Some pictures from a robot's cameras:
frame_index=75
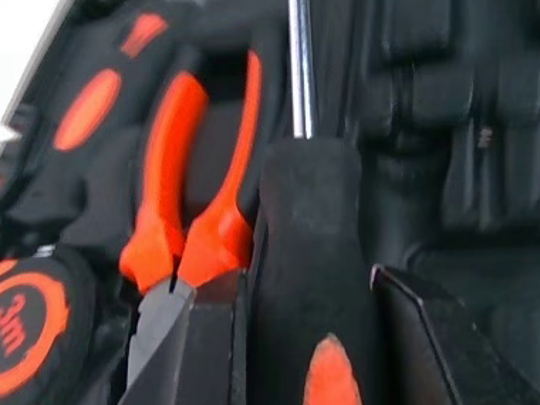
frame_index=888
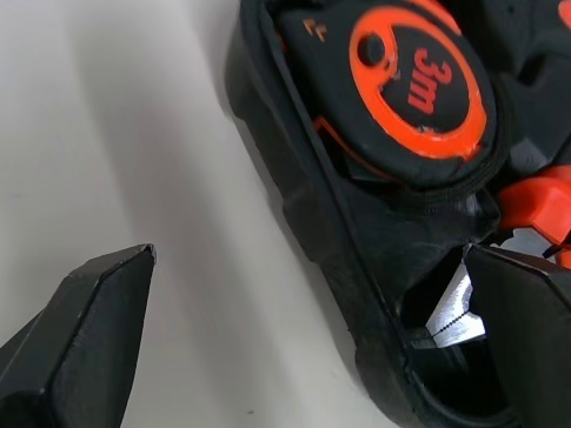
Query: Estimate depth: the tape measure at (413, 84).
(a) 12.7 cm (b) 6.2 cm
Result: (a) 12.7 cm
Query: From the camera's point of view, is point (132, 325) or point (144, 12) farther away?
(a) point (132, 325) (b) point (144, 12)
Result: (b) point (144, 12)
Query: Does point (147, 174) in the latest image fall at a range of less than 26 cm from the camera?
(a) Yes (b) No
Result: (a) Yes
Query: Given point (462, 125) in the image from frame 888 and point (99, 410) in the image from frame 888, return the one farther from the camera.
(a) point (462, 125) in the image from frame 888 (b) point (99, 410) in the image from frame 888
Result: (a) point (462, 125) in the image from frame 888
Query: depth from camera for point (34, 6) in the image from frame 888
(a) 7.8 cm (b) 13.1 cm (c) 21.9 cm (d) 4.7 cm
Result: (b) 13.1 cm
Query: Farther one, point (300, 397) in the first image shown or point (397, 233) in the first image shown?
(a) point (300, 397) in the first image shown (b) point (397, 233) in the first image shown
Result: (b) point (397, 233) in the first image shown
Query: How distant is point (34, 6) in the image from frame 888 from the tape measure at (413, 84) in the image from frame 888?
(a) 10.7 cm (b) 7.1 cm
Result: (a) 10.7 cm
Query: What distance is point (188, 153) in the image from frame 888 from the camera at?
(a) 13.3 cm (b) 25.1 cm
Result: (a) 13.3 cm
